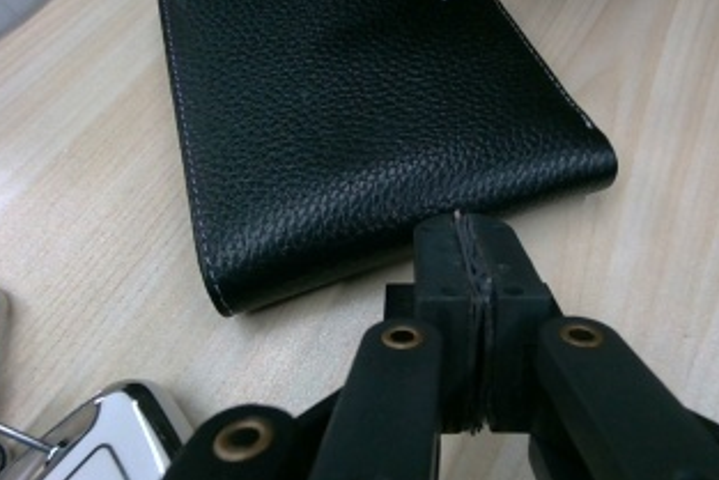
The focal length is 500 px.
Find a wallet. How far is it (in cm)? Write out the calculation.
Position in the image: (377, 111)
Opposite edges: (182, 156), (522, 36)
Size in pixels = sqrt((522 - 182)**2 + (156 - 36)**2) = 361 px
Actual size ~ 9.4 cm
Depth = focal length * actual size / size in pixels = 500 * 9.4 / 361 = 13.0 cm
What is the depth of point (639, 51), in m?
0.16
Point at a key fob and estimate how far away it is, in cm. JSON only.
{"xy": [118, 442], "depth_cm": 9.2}
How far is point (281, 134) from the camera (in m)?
0.12
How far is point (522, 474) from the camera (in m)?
0.10
